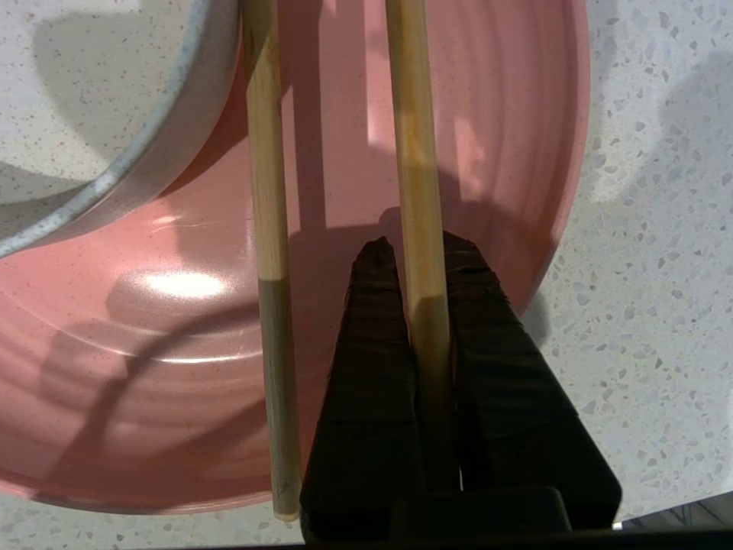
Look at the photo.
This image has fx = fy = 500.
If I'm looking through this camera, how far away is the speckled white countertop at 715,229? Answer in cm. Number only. 14.5
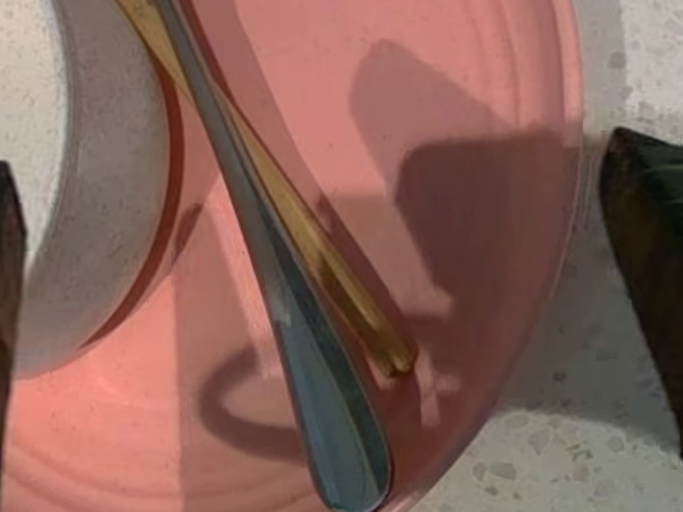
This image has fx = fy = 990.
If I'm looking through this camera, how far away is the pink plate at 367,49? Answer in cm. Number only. 21.4
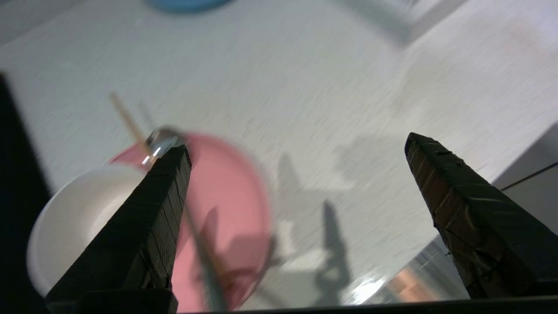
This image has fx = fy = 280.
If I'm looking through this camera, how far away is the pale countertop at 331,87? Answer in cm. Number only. 30.6
